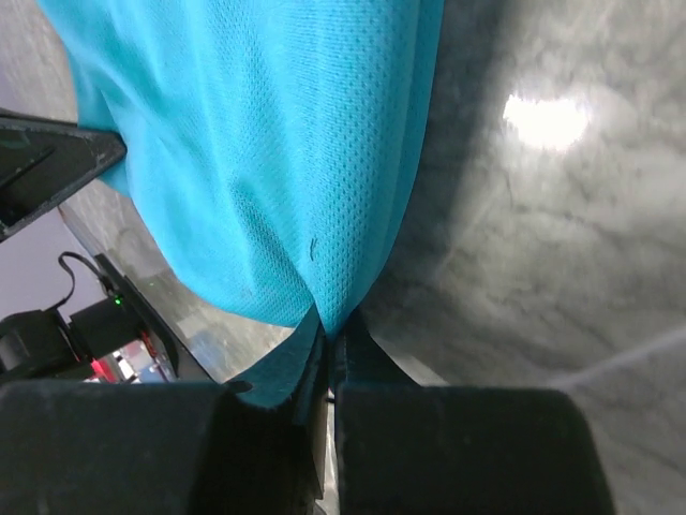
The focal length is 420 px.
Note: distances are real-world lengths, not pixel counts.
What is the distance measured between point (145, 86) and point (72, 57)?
0.090m

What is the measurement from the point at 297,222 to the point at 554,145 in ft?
0.248

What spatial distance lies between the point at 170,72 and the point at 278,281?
0.089m

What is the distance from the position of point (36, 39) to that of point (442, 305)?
0.379 m

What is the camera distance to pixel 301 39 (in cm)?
9.4

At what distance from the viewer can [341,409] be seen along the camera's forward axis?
0.109 feet

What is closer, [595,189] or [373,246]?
[595,189]

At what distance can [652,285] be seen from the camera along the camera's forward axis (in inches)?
3.01

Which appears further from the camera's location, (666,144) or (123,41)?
(123,41)

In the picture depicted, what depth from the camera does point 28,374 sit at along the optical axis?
1.360ft

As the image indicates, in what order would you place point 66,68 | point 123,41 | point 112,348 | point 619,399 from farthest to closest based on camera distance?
point 112,348, point 66,68, point 123,41, point 619,399

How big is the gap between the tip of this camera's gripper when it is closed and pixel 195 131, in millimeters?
86

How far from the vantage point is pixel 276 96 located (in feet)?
0.376

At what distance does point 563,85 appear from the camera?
73mm

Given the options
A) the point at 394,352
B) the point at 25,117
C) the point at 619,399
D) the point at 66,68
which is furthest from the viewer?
the point at 66,68

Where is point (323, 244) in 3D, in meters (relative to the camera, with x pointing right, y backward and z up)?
(-0.007, -0.102, 0.003)

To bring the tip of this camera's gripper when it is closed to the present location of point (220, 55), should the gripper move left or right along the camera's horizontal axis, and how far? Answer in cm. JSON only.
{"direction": "left", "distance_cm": 3.4}

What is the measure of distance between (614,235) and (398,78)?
0.050 meters

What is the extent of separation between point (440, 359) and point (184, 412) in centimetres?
10.9

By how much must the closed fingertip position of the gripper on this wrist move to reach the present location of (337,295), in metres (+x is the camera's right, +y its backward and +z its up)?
(0.002, 0.042, 0.008)

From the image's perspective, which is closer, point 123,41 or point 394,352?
point 394,352

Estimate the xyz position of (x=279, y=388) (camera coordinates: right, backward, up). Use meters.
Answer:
(-0.012, -0.073, -0.023)

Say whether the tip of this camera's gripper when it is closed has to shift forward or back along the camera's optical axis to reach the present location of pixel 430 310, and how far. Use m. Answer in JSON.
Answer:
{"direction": "back", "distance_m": 0.025}

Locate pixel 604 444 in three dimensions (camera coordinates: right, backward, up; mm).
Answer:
(60, -100, -45)

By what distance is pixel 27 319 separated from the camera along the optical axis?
17.39 inches

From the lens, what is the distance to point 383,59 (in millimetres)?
78

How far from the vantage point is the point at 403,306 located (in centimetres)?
13.3
